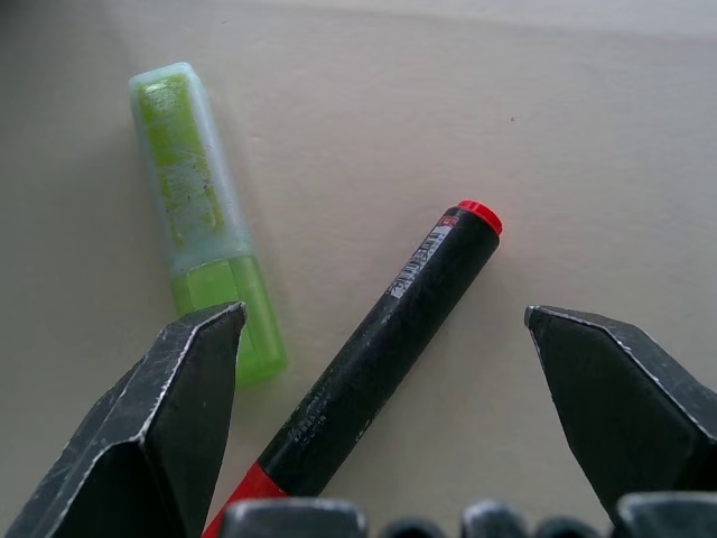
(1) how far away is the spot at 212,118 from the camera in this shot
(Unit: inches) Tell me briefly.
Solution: Around 6.1 inches.
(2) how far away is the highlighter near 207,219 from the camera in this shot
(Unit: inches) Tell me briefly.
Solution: Around 5.3 inches.
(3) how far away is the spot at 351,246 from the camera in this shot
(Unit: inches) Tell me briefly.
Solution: Around 5.7 inches.
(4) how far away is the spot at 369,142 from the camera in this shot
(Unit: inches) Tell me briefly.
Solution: Around 6.2 inches.
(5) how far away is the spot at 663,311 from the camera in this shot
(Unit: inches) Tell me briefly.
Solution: Around 5.4 inches.
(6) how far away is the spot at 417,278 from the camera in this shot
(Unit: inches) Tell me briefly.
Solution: Around 5.0 inches.
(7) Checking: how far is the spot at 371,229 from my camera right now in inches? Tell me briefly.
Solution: Roughly 5.8 inches.
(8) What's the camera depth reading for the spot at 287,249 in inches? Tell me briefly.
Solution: 5.7 inches, roughly.
